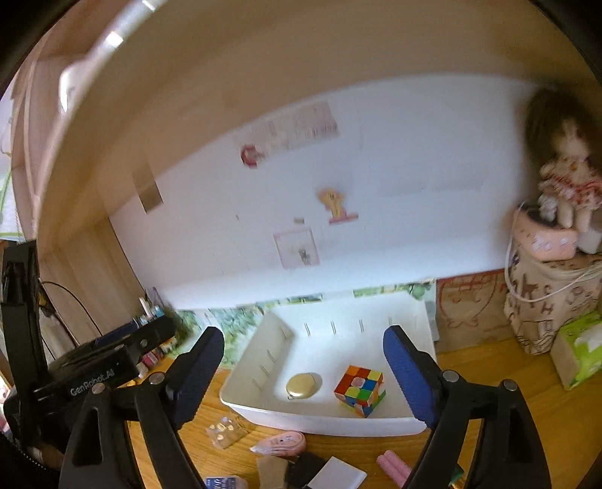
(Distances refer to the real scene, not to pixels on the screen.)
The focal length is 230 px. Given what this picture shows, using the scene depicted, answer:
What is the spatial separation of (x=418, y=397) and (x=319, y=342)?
42.2 cm

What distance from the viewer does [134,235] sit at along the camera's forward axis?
1.703ft

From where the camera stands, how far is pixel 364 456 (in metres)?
0.23

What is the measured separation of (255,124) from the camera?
31.9cm

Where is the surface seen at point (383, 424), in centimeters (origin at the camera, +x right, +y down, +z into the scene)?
(9.3, 18.6, 21.3)

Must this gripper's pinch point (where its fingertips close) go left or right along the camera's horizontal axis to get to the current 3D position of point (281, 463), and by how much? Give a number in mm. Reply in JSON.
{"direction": "left", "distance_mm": 34}

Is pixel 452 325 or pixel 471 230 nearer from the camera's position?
pixel 471 230

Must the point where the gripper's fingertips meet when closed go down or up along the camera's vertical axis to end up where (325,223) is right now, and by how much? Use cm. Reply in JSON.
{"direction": "up", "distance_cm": 10.6}

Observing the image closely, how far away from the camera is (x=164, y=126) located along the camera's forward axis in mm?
346

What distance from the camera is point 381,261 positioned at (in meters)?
0.38

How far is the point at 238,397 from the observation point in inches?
13.21

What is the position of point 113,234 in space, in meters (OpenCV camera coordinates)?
(-0.590, -0.096, 0.532)

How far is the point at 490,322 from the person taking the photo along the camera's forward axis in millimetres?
335

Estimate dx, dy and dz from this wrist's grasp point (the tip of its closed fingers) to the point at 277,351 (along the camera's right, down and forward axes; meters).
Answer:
(-0.060, 0.149, 0.345)

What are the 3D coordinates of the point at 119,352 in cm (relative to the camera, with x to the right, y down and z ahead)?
(-10.8, 5.1, 9.7)

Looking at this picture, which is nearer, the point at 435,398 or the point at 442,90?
the point at 435,398

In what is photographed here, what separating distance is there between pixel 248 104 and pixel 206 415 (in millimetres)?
577

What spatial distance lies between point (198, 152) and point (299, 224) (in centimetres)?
23.7

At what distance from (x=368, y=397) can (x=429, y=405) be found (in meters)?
0.25

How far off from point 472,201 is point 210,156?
17.94 inches

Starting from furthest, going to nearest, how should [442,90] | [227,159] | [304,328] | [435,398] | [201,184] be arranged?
[304,328] > [201,184] > [227,159] > [442,90] > [435,398]

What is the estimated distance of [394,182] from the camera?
31.5 centimetres

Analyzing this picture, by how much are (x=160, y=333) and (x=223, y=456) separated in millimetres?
307

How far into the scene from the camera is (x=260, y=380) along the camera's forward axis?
1.321ft

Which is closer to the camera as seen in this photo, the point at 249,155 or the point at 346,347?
the point at 249,155

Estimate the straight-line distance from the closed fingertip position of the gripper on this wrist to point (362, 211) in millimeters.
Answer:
269

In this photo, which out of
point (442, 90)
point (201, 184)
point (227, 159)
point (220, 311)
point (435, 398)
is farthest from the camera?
point (220, 311)
